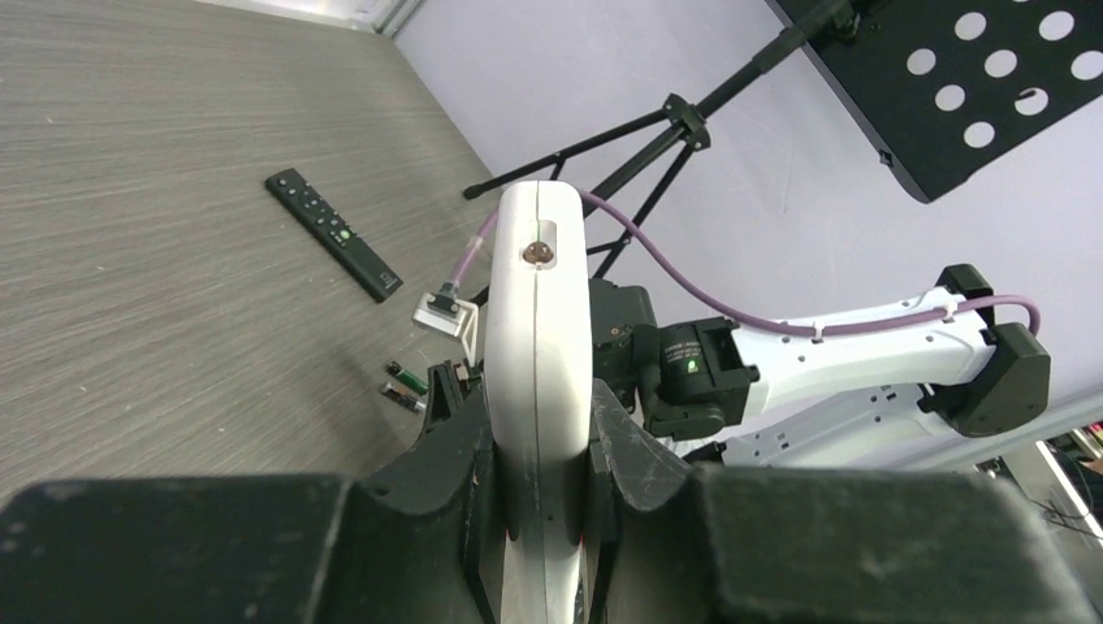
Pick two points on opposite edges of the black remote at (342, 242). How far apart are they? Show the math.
Actual size ≈ 14.9 cm
Endpoints: (276, 174), (391, 292)
Size in pixels = √((391 − 276)² + (292 − 174)²) = 165 px
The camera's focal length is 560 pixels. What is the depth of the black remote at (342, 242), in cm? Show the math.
Depth = focal length × actual size / size in pixels = 560 × 14.9 / 165 = 50.6 cm
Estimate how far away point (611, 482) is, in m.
0.080
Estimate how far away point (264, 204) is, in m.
0.503
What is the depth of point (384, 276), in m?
0.550
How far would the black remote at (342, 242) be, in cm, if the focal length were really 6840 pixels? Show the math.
Depth = focal length × actual size / size in pixels = 6840 × 14.9 / 165 = 617.7 cm
